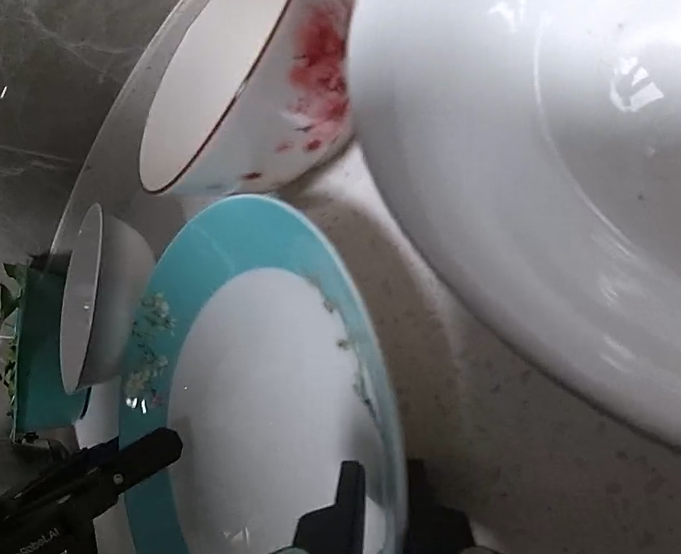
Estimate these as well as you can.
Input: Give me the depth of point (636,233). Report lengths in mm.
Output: around 85 mm
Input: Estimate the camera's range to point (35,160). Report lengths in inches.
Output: around 12.6 in
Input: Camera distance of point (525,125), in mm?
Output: around 106 mm
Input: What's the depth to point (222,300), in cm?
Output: around 19.4 cm
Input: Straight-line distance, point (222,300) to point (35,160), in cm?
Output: around 28.2 cm
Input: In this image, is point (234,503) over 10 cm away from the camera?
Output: yes
